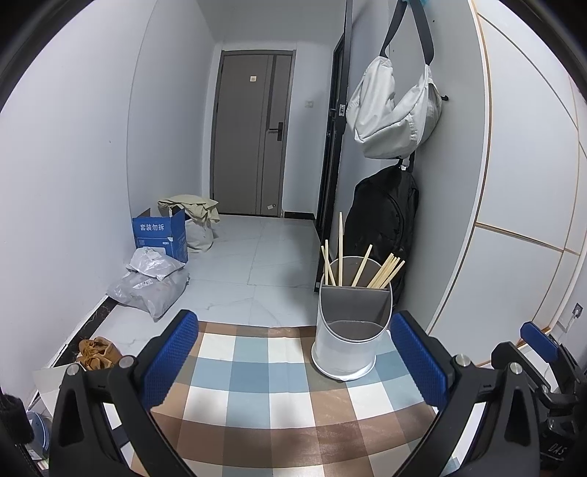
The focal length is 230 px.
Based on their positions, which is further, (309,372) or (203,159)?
(203,159)

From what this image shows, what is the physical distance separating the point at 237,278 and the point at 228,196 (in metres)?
1.365

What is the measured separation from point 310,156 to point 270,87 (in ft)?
2.892

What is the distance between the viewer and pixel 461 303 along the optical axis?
41.3cm

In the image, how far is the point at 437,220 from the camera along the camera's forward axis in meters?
0.435

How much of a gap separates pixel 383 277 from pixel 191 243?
1.404m

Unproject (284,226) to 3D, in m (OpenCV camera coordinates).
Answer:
(-0.081, -0.263, 2.186)

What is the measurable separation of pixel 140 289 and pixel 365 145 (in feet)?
3.419

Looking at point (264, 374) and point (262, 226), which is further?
point (262, 226)

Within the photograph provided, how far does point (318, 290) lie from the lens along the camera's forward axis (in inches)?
47.19

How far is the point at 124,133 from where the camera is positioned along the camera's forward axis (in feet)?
2.614

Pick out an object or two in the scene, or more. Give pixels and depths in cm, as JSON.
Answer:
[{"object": "utensil holder", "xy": [350, 330], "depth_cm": 28.4}, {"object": "checked cloth", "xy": [264, 396], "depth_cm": 27.7}, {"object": "wooden chopsticks", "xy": [362, 266], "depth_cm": 33.2}]

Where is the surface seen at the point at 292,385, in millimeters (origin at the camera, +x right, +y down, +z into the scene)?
(1, 197, 301)

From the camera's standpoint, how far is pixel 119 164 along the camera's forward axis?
824 millimetres

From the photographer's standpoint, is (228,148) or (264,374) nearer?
(264,374)

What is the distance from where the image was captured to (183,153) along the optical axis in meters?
1.614

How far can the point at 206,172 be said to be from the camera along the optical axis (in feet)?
7.046

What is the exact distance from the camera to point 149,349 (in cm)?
6.6
